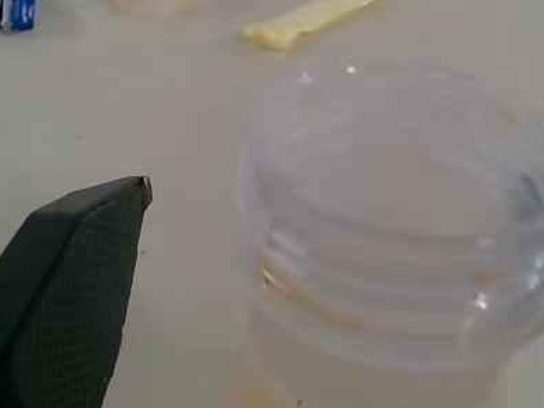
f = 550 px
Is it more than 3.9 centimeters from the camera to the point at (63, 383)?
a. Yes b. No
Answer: a
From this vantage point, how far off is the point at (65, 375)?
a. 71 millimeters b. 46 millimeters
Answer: a
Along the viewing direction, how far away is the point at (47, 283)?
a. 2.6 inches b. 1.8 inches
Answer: a
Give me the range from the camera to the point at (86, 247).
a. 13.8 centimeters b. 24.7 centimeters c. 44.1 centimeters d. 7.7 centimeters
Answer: d
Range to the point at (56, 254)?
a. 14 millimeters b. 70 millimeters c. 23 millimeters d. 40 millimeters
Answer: b
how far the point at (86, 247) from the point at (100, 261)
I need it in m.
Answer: 0.005 meters
